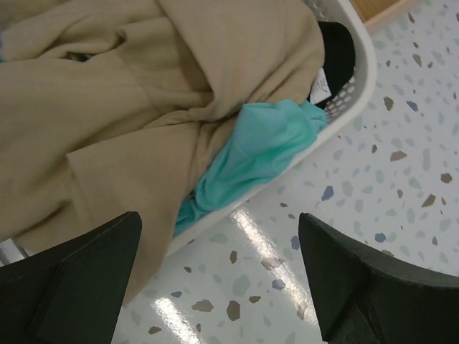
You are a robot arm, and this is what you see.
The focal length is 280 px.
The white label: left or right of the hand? right
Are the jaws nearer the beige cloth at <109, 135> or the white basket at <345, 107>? the beige cloth
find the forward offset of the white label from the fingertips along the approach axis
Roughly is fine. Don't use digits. seventeen centimetres
